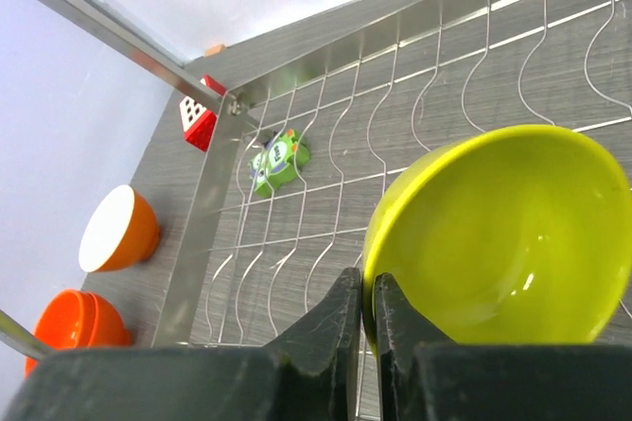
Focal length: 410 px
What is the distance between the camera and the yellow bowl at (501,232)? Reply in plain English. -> Around 183 mm.
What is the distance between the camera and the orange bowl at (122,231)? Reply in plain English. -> Around 490 mm.
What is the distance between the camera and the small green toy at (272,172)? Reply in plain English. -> Around 419 mm.
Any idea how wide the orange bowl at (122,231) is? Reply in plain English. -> Best guess: 113 mm.
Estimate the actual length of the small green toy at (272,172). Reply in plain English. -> About 71 mm, I think.
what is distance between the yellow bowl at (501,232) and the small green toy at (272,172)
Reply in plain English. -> It comes to 292 mm.
